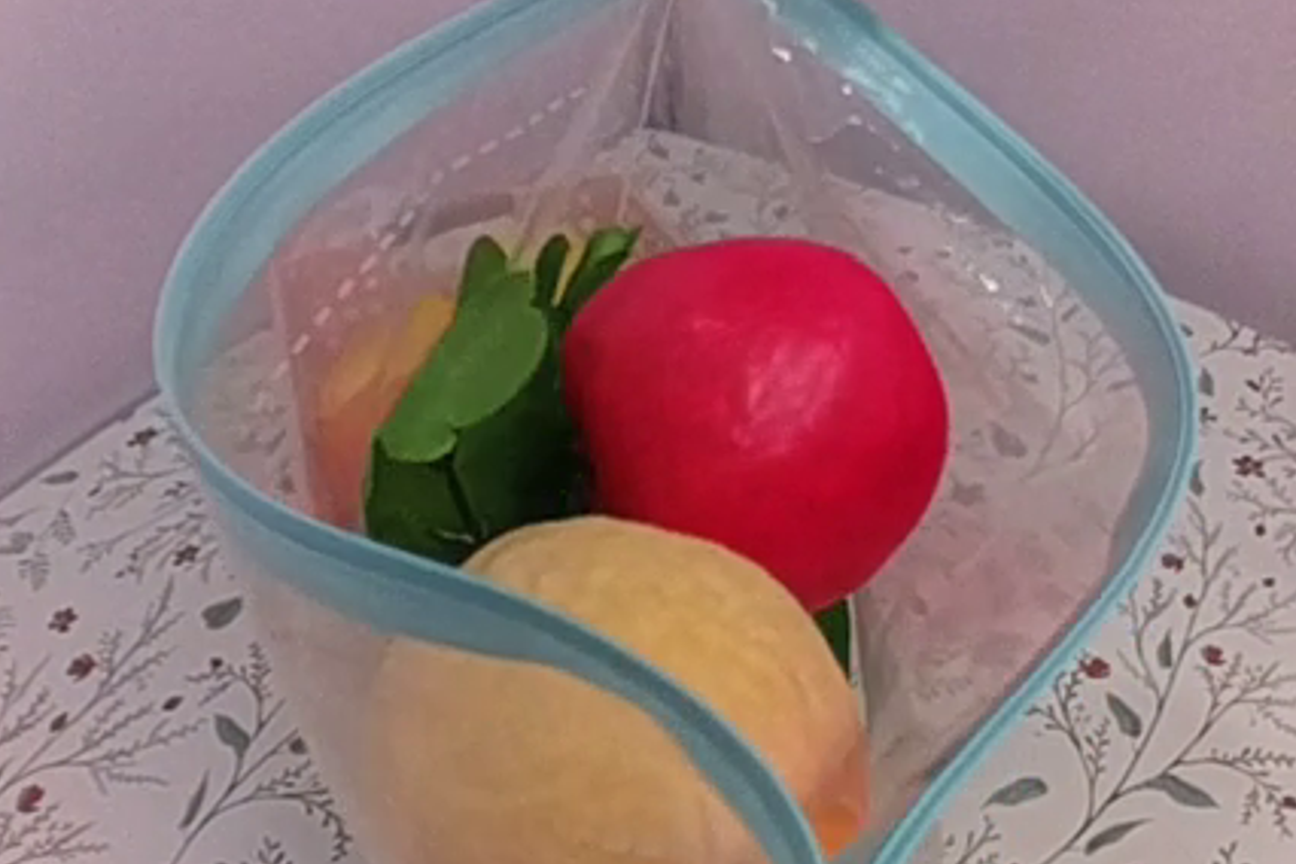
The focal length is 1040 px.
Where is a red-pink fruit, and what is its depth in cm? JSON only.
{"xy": [756, 378], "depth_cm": 16.9}
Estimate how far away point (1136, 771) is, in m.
0.383
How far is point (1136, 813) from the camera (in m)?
0.370
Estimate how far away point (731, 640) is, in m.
0.144
